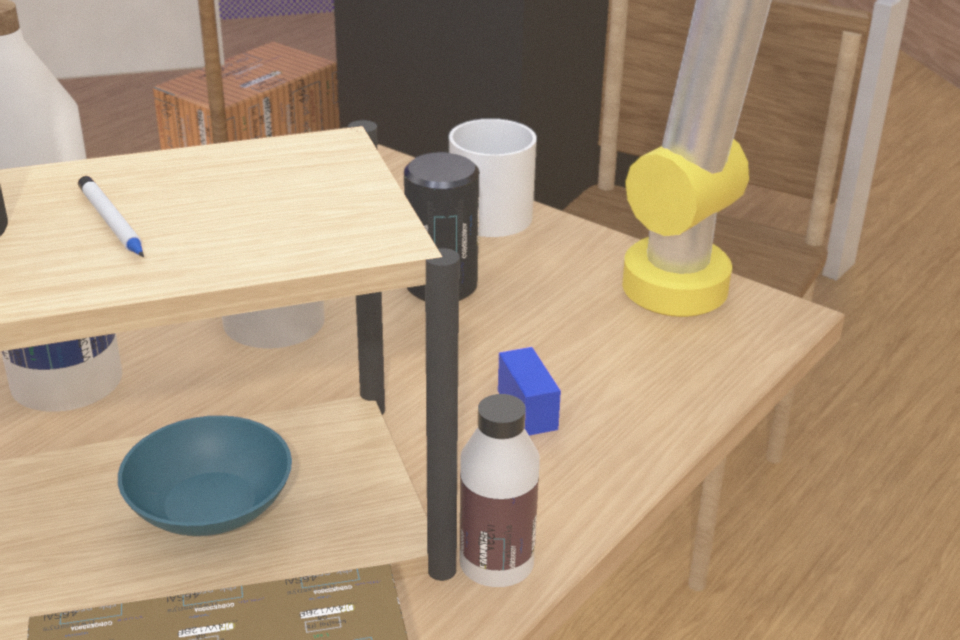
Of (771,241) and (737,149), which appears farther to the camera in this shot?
(771,241)

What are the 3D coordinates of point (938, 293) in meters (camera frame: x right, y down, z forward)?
(1.036, -0.060, 2.828)

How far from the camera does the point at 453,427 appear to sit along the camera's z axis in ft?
2.521

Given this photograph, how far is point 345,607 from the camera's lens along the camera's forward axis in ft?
2.346

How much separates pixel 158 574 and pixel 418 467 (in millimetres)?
210

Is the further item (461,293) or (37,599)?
(461,293)

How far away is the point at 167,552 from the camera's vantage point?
829 mm

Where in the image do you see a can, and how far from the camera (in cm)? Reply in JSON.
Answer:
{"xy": [447, 210], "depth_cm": 107.0}

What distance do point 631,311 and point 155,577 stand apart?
1.628ft

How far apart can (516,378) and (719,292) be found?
9.72 inches

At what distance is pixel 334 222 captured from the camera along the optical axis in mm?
742

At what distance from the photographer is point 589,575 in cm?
84.9

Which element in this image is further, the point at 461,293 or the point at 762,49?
the point at 762,49

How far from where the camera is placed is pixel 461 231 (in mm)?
1086

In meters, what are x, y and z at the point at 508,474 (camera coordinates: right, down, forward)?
(0.018, 0.097, 0.782)

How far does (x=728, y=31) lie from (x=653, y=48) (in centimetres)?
110.7

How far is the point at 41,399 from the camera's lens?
38.45 inches

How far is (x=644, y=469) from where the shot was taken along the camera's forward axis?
935 millimetres

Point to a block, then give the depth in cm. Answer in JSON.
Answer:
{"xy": [530, 388], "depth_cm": 95.2}
